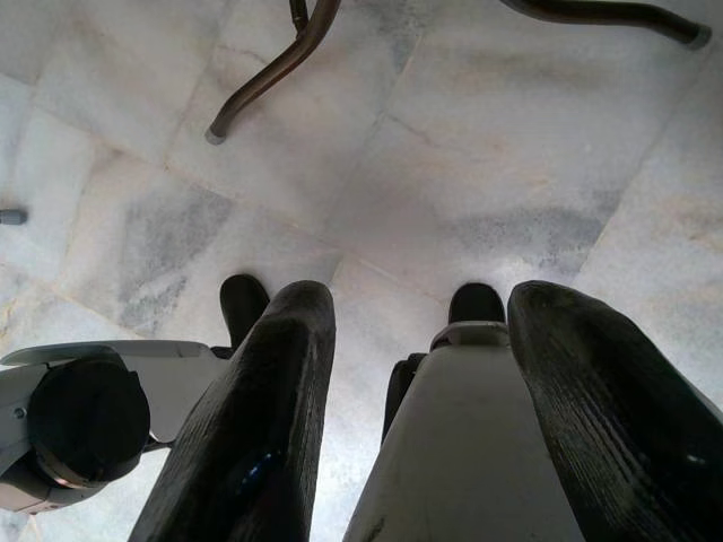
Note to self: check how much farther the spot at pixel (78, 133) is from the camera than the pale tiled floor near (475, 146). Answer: roughly 13.3 centimetres
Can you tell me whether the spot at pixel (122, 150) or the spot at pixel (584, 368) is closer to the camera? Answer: the spot at pixel (584, 368)
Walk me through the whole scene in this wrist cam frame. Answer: The camera looks down at a pale, marble-look tiled floor with grey and tan patches. Two dark, ridged gripper fingers come up from the bottom edge, with white and black robot parts beside and between them. At the top are dark, curved metal legs with lighter tips, probably from a piece of furniture.
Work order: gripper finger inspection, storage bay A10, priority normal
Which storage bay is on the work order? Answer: The work order lists storage bay A10.
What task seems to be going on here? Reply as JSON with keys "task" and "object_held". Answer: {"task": "unclear, open gripper pointing down over the floor", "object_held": null}
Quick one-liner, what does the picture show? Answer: A downward view past two dark gripper fingers and white robot parts to a stone-look floor, with curved metal legs at the top.
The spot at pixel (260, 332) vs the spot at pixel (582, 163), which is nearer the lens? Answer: the spot at pixel (260, 332)
